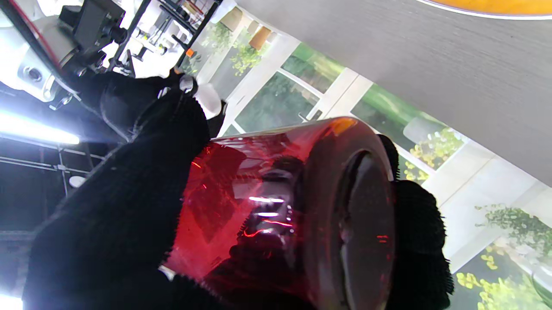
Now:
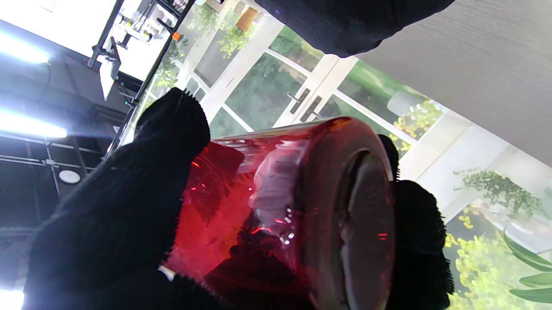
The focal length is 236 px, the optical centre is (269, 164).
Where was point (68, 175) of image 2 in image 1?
[77, 181]
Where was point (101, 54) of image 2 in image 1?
[117, 66]
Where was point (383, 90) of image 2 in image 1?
[399, 115]
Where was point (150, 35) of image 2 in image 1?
[165, 48]
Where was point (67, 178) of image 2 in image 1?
[76, 183]
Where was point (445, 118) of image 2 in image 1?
[465, 148]
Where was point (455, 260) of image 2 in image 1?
[477, 303]
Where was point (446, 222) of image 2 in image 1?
[468, 261]
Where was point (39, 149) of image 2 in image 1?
[52, 154]
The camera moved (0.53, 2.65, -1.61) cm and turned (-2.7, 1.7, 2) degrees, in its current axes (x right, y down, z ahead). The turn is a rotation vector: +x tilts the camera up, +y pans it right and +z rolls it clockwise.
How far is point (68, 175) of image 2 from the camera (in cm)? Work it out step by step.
In image 1: (77, 181)
Lens distortion: small
Without the rotation = (77, 181) rotated by (2.7, -1.7, -2) degrees = (66, 177)
Parallax in x = 66 - 68 = -2 px, too small to triangulate
Estimated depth ≈ 269.9 cm
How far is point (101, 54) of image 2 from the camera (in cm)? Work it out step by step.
In image 1: (117, 66)
Lens distortion: small
Without the rotation = (117, 66) rotated by (2.7, -1.7, -2) degrees = (100, 56)
Parallax in y = 56 - 54 = 2 px, too small to triangulate
Estimated depth ≈ 153.0 cm
